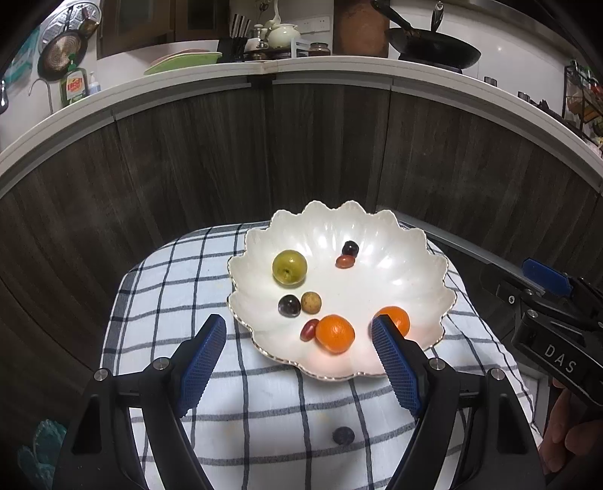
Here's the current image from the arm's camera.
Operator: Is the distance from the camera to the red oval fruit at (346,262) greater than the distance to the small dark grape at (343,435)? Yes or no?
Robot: Yes
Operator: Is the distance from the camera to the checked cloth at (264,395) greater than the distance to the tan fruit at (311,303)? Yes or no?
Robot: No
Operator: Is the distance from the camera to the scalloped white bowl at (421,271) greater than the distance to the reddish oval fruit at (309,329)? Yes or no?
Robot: Yes
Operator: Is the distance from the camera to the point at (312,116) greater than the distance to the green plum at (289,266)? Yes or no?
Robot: Yes
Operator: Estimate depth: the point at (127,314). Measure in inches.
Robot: It's about 11.0 inches away.
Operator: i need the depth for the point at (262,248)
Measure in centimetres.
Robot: It's 33.0 centimetres away.
